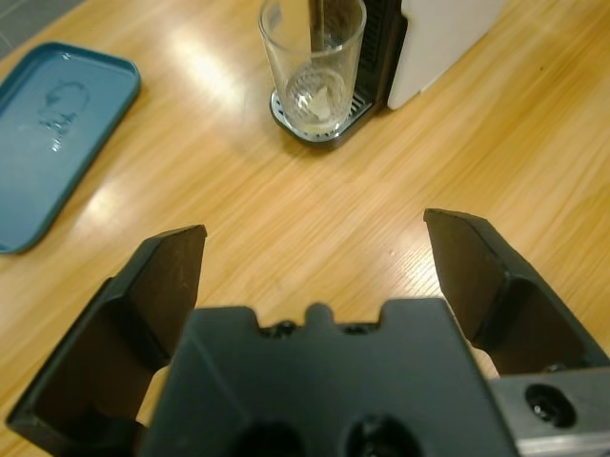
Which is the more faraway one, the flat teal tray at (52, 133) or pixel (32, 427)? flat teal tray at (52, 133)
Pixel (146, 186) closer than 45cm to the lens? yes
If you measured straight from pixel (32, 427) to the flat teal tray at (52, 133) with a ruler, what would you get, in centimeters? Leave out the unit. 37.2
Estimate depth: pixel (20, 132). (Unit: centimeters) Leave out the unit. 30.1
